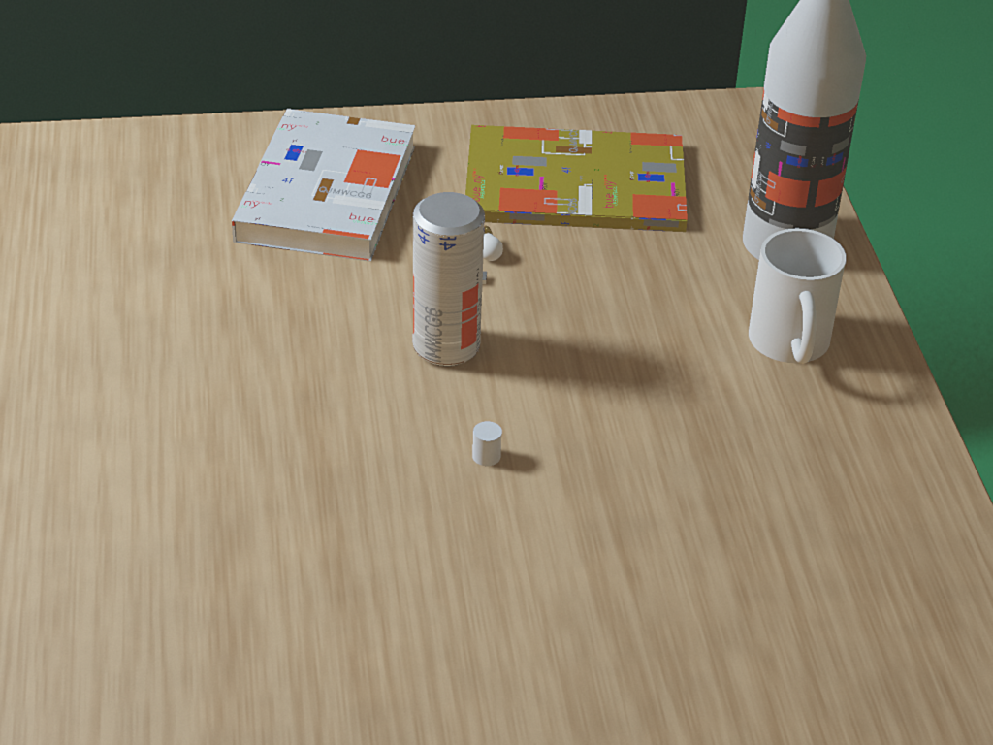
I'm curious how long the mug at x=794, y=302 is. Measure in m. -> Somewhere around 0.10 m.
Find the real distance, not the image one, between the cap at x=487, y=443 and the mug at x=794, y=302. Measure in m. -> Around 0.27 m.
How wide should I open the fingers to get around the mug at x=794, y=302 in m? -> 0.06 m
